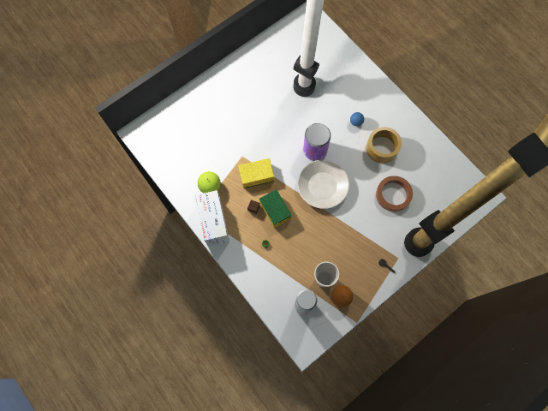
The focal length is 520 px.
The depth of the cup at pixel column 326, row 274 is 1.5 m.
The depth of the can at pixel column 316, row 141 is 1.5 m.
The range from the camera to the surface at column 309, row 176 is 1.5 m.
In the depth comparison of the surface at column 389, row 259 and the surface at column 63, row 319, the closer one is the surface at column 389, row 259.
The surface at column 330, row 196 lies at roughly 1.5 m from the camera.
The surface at column 314, row 198 lies at a distance from the cup at pixel column 326, row 274 of about 0.2 m.
Of the two, the surface at column 155, row 267 and the surface at column 274, row 214, the farther is the surface at column 155, row 267.
